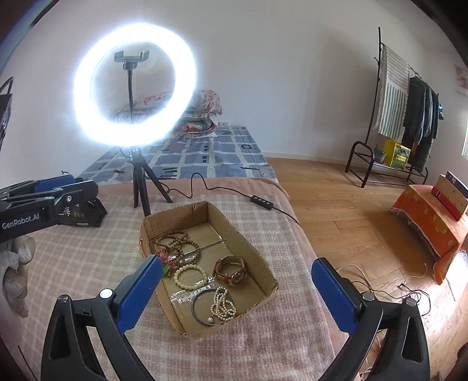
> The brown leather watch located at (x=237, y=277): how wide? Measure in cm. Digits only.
6.0
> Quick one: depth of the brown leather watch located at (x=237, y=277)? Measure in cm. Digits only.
30.7
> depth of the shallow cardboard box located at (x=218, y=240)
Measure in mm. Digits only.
396
